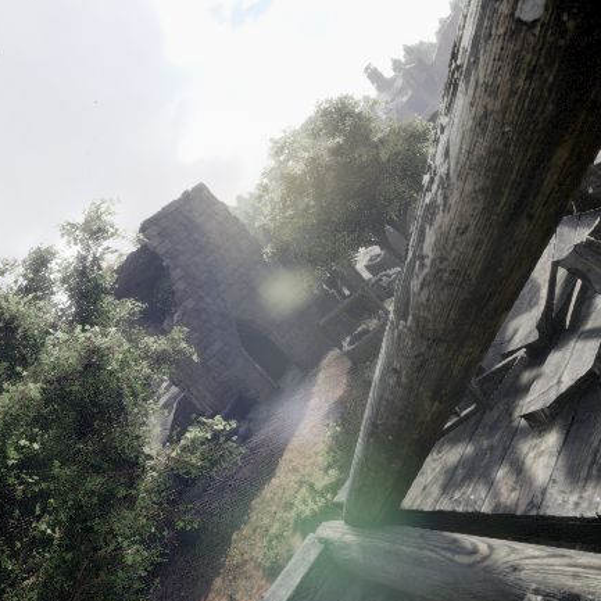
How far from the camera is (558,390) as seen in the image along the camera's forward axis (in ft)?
9.33

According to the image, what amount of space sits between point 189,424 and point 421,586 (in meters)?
31.6

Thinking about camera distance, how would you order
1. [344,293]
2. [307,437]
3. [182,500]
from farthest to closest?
[344,293] → [182,500] → [307,437]

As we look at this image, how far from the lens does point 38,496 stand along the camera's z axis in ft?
20.2

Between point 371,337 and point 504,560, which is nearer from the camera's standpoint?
point 504,560

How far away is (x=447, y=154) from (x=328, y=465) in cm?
908

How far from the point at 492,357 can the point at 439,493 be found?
1.74 metres

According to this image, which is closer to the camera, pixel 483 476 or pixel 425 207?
pixel 425 207

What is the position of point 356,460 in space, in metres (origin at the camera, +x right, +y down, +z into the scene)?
(0.36, 1.06, 2.83)

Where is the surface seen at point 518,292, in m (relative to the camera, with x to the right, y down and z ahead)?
(0.70, -0.02, 1.46)

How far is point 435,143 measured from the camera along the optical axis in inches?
51.3

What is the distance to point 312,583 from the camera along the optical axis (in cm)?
340

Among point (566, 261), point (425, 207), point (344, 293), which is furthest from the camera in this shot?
point (344, 293)

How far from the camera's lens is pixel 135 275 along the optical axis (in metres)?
21.5

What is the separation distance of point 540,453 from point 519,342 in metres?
1.38

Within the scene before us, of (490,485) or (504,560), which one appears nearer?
(504,560)

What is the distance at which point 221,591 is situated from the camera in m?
8.37

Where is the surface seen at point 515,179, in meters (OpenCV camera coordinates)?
(0.52, -0.29, 1.12)

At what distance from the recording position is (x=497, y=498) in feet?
9.24

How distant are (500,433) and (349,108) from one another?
49.4 feet

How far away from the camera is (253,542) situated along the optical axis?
892 cm

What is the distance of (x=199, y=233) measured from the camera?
2055 centimetres

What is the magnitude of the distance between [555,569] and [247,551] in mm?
8305
